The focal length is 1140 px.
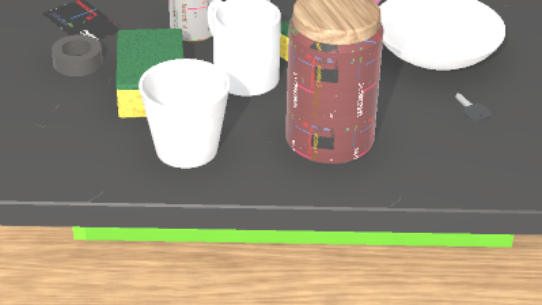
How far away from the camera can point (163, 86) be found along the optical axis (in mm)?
1097

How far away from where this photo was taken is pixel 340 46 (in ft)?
3.313

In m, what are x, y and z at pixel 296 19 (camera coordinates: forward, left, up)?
(1.020, -0.023, 0.119)

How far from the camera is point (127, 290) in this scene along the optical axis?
1.956 m

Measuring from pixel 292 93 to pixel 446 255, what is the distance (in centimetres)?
104.1

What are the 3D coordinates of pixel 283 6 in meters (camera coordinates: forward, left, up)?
(1.326, -0.014, 0.171)

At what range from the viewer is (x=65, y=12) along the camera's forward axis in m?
1.303

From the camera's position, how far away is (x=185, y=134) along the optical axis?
1.052m

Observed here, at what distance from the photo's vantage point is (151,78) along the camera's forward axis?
1.082m

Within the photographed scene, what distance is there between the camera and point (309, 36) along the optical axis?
3.326 ft

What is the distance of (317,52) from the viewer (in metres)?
1.014
